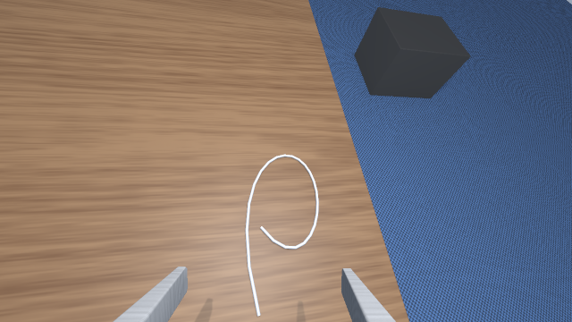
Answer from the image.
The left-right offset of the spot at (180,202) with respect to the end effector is 12.1 centimetres to the left.
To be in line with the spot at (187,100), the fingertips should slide 14.5 centimetres to the left.
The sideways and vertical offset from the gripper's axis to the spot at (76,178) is 24.5 centimetres to the left and 3.0 centimetres up.
